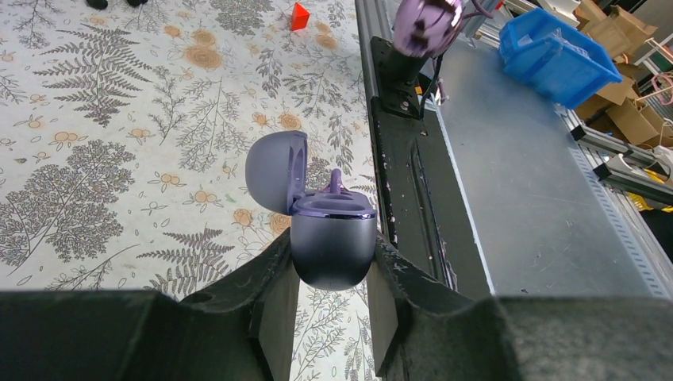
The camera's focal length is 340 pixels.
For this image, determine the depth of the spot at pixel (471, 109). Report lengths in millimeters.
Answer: ~633 millimeters
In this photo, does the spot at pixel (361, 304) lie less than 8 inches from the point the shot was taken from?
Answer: Nope
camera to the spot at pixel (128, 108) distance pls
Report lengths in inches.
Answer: ~13.8 inches
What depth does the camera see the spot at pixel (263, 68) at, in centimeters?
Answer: ~46.9 centimeters
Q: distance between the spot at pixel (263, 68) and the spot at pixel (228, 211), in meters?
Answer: ~0.236 meters
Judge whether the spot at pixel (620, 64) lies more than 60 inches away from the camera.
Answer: Yep
